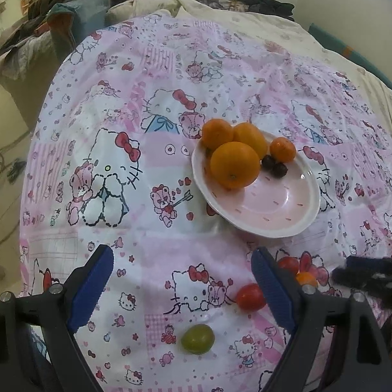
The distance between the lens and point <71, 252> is 0.172 meters.
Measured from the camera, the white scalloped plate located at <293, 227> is 0.229 meters away.
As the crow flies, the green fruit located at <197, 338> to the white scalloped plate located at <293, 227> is 0.172 meters.
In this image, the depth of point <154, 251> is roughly 0.200 meters.
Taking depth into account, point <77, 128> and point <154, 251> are 0.225 meters apart.
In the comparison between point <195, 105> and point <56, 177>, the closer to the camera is point <56, 177>.
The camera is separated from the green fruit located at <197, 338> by 0.148 meters.
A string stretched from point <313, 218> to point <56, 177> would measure 0.357 meters.
